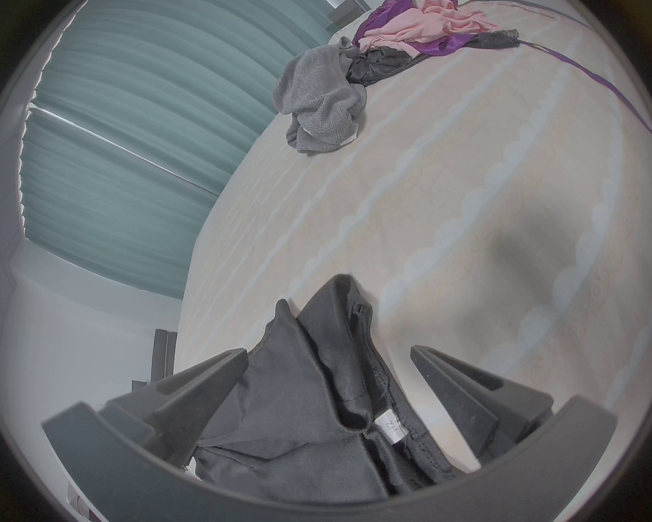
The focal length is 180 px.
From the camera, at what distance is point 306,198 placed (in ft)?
0.77

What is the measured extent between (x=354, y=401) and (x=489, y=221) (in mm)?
145

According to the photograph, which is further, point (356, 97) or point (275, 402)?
point (356, 97)

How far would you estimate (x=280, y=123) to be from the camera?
2.016 feet

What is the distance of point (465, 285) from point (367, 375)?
8.4 cm

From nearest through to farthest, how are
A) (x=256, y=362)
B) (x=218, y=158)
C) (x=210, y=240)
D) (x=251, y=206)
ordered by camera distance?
(x=256, y=362) → (x=251, y=206) → (x=210, y=240) → (x=218, y=158)

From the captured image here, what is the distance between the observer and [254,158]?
660 mm

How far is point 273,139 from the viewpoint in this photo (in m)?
0.56

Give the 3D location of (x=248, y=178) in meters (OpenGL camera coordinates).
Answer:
(-0.279, 0.297, -0.579)

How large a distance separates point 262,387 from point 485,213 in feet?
0.84

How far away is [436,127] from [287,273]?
223 millimetres

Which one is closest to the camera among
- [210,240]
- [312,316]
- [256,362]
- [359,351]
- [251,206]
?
[359,351]

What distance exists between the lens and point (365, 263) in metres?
0.14

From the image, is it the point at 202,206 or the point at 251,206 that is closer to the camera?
the point at 251,206

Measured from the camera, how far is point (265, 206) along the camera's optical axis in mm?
333

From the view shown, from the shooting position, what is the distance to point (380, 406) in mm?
91

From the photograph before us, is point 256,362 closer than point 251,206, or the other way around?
point 256,362

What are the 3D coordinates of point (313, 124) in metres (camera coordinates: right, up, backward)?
(-0.016, 0.176, -0.197)

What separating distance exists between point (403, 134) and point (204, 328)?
57.6 centimetres

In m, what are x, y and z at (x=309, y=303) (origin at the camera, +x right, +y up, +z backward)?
(-0.015, -0.038, -0.158)

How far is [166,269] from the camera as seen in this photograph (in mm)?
1679

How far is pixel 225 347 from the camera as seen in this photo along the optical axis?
27.4cm

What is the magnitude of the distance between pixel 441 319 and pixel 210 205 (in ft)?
5.89
